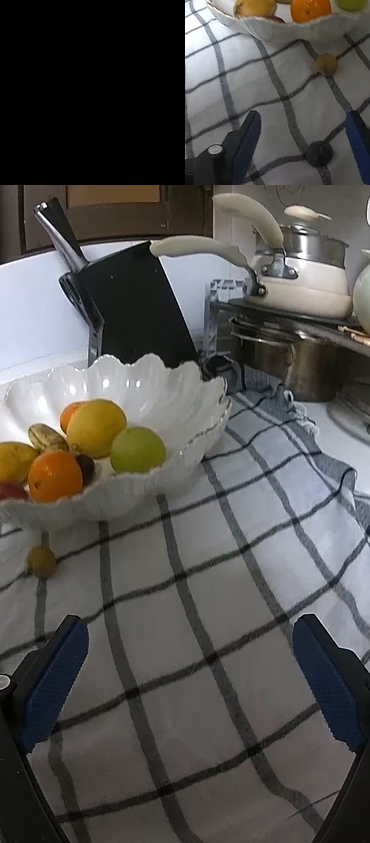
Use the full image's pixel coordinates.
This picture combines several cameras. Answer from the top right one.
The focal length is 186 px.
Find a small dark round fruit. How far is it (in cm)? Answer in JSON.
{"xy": [319, 153], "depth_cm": 13.0}
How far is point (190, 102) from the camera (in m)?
0.175
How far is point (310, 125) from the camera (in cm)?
15.7
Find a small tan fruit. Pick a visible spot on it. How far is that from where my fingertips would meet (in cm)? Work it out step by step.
Where the fingertips would meet: at (302, 115), depth ~ 13.1 cm
Small tan fruit: at (326, 64), depth ~ 17.9 cm
Ahead = object depth - fingertip depth = 17.9 - 13.1 = 4.8 cm
Right of the fingertips ~ 2.3 cm
Down from the fingertips ~ -3.7 cm
Distance = sqrt(ahead**2 + right**2 + down**2) = sqrt(4.8**2 + 2.3**2 + (-3.7)**2) = 6.5 cm
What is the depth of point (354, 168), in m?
0.130
